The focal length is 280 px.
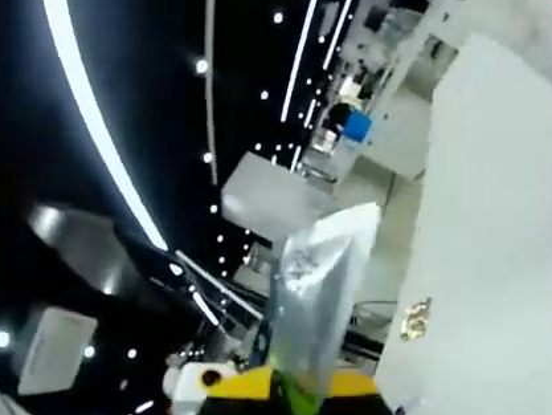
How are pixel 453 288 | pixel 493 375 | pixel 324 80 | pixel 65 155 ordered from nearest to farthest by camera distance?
pixel 493 375
pixel 453 288
pixel 65 155
pixel 324 80

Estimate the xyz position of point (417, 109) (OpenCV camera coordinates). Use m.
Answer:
(1.307, -0.972, 2.267)

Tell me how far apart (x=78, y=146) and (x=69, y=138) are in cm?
15.0

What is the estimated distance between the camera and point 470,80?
589 mm

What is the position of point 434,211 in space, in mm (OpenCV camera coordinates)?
(291, 0, 452)

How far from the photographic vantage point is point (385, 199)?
3.226 meters

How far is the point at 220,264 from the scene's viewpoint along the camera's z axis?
4.935 m

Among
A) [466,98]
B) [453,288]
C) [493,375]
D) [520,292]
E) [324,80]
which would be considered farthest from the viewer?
[324,80]

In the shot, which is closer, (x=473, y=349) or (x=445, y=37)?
(x=473, y=349)

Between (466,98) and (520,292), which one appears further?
(466,98)

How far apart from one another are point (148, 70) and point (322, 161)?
272.7 cm

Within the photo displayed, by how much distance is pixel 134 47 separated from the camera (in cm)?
193.0

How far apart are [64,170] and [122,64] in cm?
105.5

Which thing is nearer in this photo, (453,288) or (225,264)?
(453,288)

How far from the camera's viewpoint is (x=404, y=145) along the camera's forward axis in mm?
2552

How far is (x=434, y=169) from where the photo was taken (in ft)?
1.802

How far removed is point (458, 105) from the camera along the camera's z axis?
59.9cm

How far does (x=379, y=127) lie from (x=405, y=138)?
0.937 ft

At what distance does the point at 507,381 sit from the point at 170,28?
3025mm

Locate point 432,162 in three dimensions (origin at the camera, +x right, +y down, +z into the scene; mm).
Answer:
(374, -120, 590)

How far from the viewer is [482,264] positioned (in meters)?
0.253

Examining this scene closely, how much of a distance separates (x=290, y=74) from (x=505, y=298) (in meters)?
5.193

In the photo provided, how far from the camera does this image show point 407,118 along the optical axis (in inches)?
93.18
